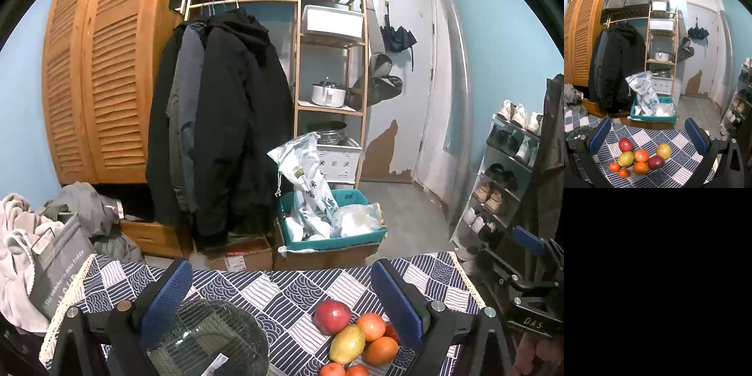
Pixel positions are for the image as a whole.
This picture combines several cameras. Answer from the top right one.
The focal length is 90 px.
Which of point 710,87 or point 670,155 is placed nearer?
point 670,155

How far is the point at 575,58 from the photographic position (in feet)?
1.988

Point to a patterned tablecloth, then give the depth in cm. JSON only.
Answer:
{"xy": [666, 138], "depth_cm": 42.5}

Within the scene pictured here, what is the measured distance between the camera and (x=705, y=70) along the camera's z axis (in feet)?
5.011

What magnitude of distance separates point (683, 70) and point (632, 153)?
1.072 metres

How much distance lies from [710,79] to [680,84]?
0.907 m

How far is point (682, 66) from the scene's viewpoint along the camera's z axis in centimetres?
108.3

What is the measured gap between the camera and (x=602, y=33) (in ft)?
1.776

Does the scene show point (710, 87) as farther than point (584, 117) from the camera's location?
Yes

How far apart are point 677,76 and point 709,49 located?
96.7 cm

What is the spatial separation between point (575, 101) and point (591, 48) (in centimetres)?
62.0

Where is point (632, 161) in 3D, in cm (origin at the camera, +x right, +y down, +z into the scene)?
(-9.3, 26.7, 26.6)

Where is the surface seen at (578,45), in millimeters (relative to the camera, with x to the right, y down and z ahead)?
(-809, -517, 545)

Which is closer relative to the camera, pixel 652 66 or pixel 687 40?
pixel 687 40

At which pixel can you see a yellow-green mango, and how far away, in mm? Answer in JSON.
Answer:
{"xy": [625, 158], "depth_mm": 260}

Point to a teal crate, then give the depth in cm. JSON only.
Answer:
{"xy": [653, 117], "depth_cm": 61.8}

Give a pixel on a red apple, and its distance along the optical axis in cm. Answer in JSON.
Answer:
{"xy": [626, 144], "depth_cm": 31.5}

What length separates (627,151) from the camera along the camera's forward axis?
11.48 inches

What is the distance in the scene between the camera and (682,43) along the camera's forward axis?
76.0 cm

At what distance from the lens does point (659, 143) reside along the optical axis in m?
0.408

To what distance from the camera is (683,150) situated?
0.370 meters

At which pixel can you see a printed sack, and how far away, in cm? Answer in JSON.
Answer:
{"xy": [643, 92], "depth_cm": 69.4}
